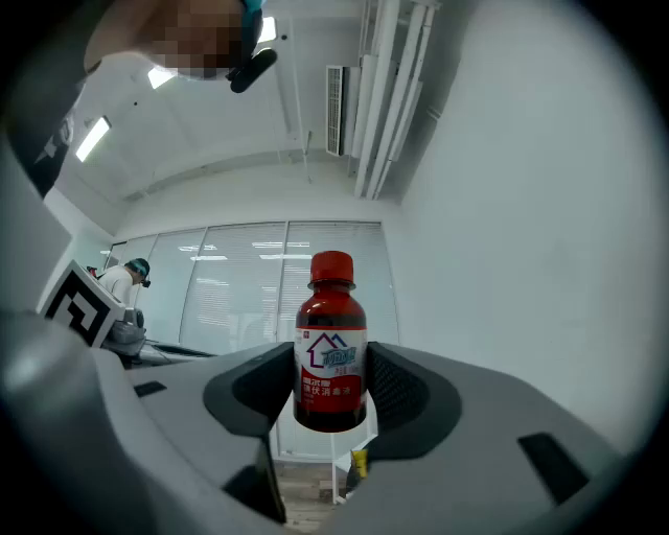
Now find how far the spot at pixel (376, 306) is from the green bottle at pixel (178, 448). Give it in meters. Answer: no green bottle in view
